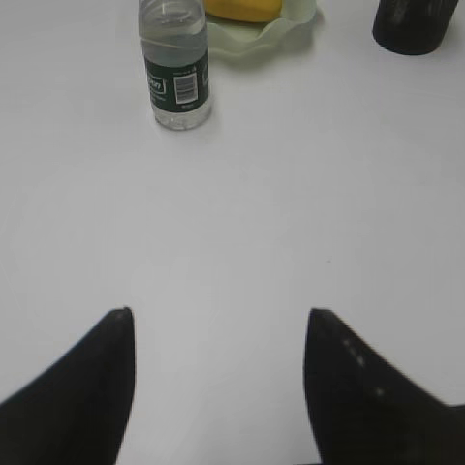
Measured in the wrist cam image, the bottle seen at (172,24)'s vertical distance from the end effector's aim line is 3.2 inches up.
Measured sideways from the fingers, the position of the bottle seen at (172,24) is 1.4 inches left.
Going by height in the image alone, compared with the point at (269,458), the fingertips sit higher.
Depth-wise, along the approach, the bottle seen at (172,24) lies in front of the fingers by 12.9 inches.
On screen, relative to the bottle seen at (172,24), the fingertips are lower.
